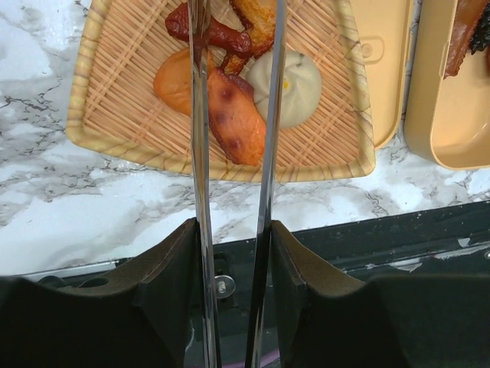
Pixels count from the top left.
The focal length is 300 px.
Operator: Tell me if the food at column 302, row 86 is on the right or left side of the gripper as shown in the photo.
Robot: right
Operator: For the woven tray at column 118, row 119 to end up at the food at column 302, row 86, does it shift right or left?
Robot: right
